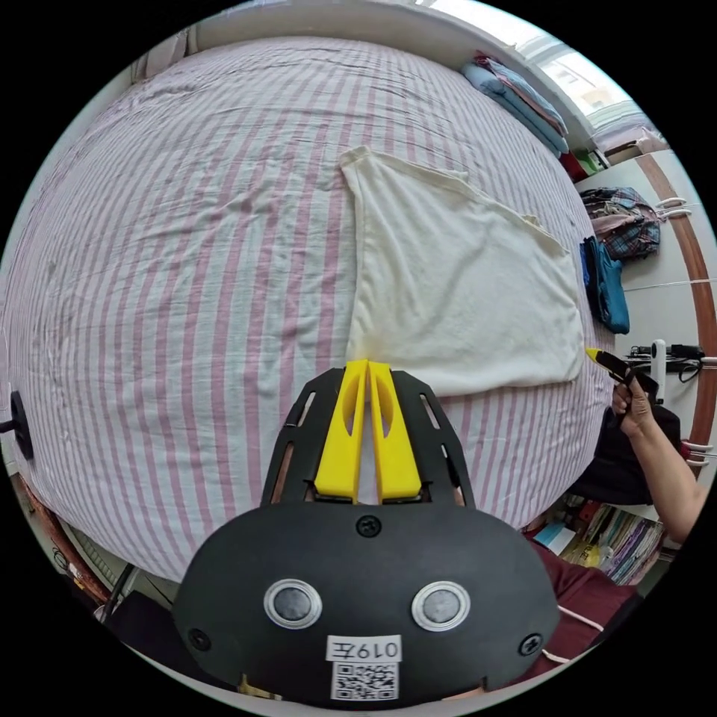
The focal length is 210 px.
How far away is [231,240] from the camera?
179mm

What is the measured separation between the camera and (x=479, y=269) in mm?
250

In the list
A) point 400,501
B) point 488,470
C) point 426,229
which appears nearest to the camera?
point 400,501

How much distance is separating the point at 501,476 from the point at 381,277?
348mm

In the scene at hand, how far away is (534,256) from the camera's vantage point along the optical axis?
0.970 ft

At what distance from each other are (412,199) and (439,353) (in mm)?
206

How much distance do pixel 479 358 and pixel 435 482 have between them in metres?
0.21

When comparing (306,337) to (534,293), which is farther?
(534,293)

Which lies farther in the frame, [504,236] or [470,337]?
[504,236]

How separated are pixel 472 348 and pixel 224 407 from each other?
11.03 inches

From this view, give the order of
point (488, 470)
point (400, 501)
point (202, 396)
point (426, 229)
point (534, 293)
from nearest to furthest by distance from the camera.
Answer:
point (400, 501) → point (202, 396) → point (426, 229) → point (488, 470) → point (534, 293)

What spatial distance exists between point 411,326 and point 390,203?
0.16 meters

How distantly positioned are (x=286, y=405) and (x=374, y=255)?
18.1 centimetres

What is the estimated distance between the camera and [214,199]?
0.17 m

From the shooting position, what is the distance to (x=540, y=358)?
0.28 m

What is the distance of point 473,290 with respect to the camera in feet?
0.80

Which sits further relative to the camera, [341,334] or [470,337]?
[470,337]

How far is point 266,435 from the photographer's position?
19.0cm

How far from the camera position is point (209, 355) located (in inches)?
6.85

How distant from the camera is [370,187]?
7.91 inches

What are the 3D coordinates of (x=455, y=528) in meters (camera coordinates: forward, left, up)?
(0.043, -0.026, -0.045)

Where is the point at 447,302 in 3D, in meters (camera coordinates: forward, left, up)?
(0.231, -0.102, 0.071)

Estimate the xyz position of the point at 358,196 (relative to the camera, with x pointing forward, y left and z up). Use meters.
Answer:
(0.196, 0.002, 0.190)
